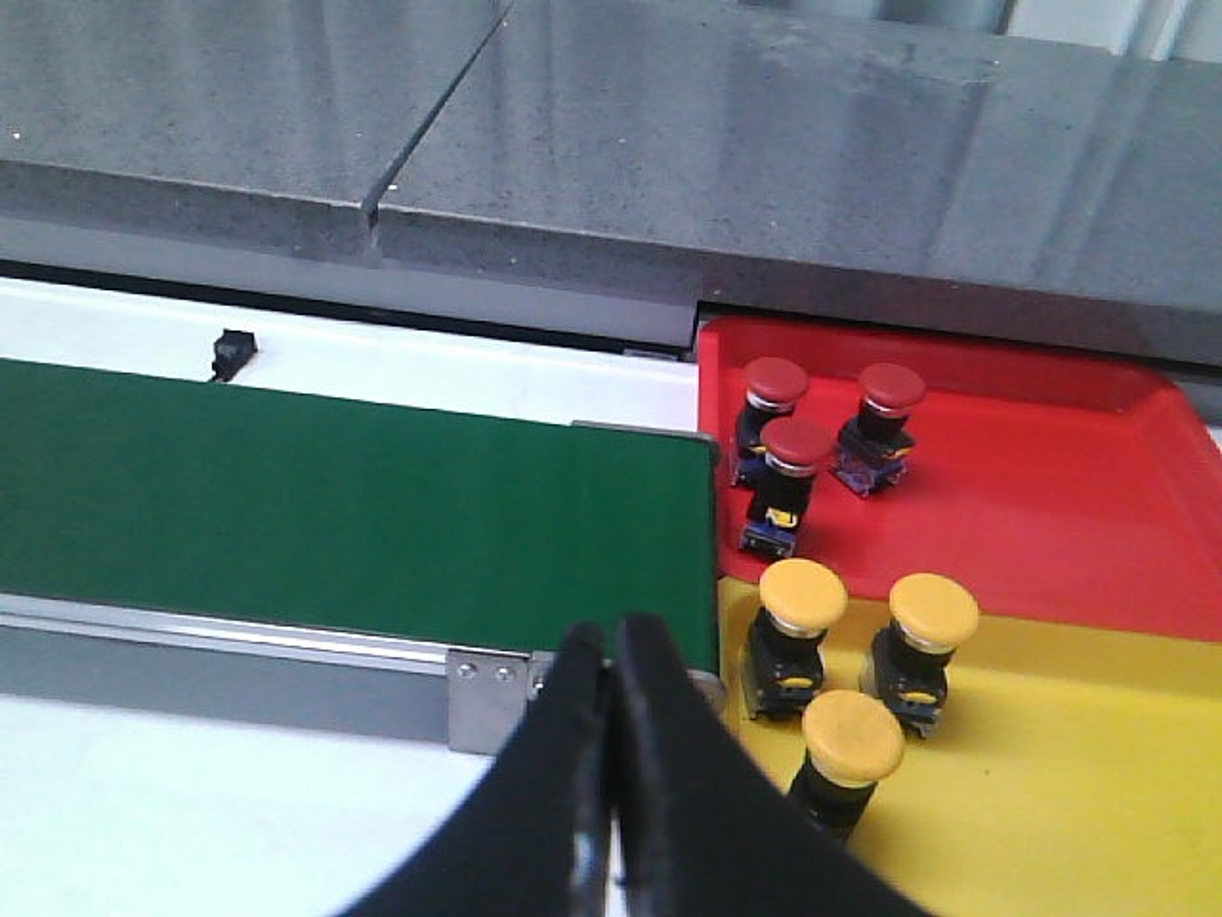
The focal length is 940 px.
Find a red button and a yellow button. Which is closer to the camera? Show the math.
Red button: pixel (778, 381), depth ≈ 52.9 cm
Yellow button: pixel (854, 736), depth ≈ 35.4 cm
Comparison: 35.4 < 52.9
Closer: yellow button
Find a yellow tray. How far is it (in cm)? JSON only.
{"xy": [1062, 791], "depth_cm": 42.7}
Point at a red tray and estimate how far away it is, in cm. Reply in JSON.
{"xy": [1062, 486], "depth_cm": 59.4}
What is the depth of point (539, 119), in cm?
75.2
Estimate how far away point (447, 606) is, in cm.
39.6
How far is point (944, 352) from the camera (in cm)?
64.4
